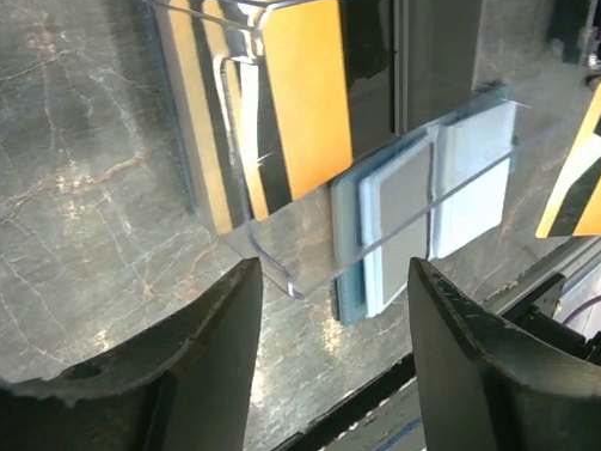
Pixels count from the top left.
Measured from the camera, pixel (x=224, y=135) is 18cm away.
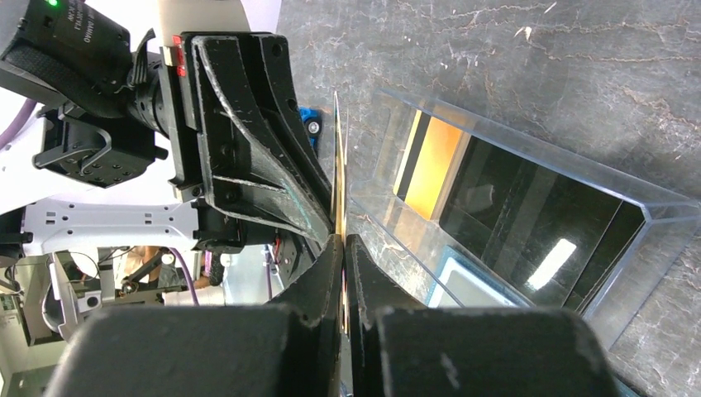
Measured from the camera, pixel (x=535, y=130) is 23cm away.
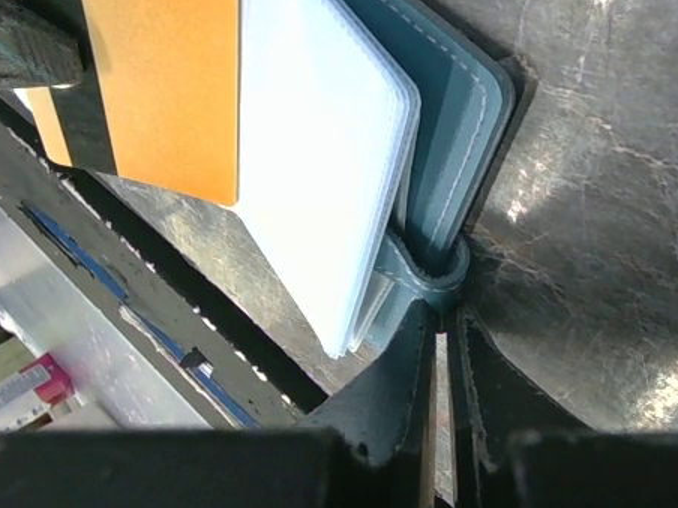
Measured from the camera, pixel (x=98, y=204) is 33cm away.
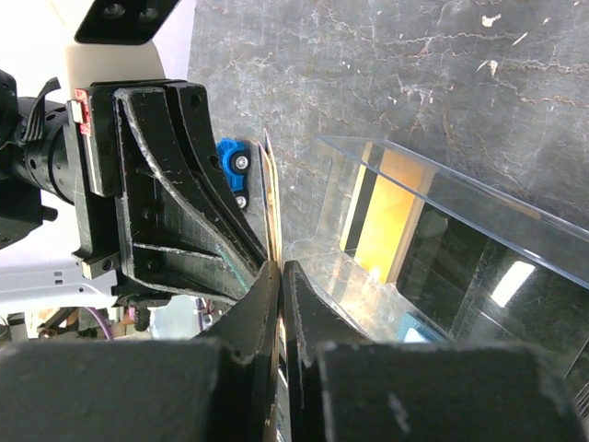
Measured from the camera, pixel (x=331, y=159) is 35cm away.
